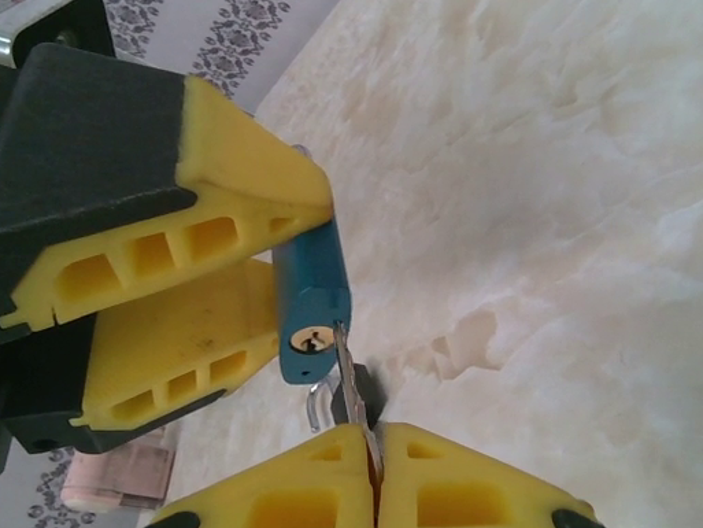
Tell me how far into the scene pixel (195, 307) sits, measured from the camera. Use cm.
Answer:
14
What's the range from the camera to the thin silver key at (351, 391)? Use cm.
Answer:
10
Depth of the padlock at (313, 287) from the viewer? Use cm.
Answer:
11
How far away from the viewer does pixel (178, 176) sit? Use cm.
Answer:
10
